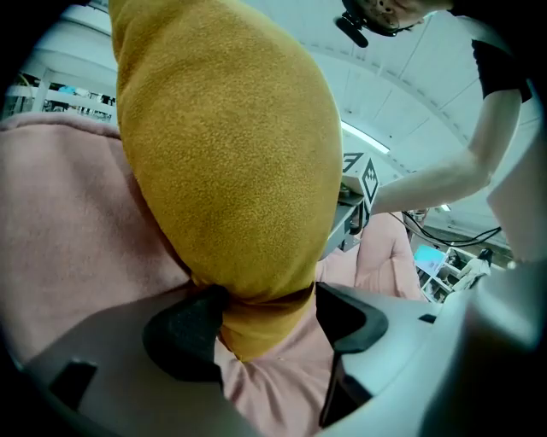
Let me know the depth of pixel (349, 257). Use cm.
roughly 42.1 centimeters
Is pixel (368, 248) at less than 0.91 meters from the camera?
yes
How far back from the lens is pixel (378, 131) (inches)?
roughly 86.2 inches
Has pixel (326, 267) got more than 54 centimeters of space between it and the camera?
no
